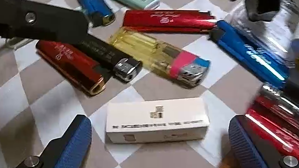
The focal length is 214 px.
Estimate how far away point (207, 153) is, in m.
0.114
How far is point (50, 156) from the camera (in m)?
0.076
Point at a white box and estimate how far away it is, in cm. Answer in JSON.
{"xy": [157, 119], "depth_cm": 10.9}
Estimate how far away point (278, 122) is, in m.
0.115
